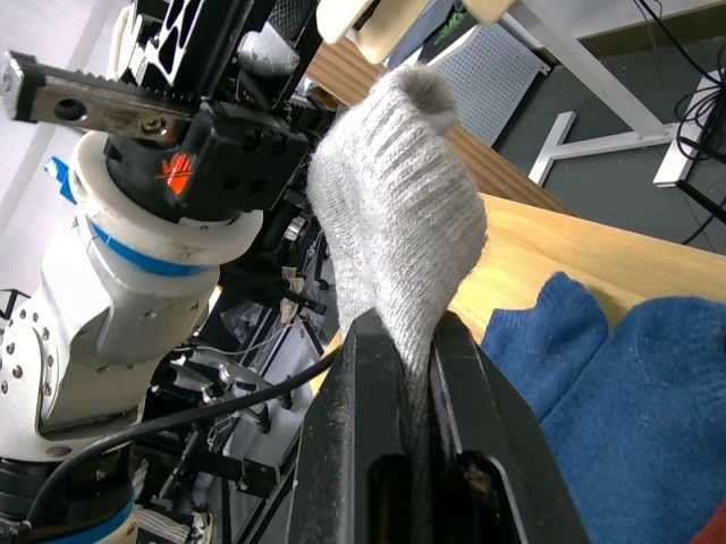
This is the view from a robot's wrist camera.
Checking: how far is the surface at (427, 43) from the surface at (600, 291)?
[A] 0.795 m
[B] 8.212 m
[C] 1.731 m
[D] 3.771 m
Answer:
[A]
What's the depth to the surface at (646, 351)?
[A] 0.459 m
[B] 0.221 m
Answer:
[B]
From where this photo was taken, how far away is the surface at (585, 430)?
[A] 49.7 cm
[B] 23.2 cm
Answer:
[B]
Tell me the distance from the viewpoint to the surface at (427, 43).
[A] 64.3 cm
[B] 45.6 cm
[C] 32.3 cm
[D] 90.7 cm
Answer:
[D]
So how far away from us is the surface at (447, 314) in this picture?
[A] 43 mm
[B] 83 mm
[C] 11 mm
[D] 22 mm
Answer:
[B]
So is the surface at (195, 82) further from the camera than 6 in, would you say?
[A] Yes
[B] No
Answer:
[B]
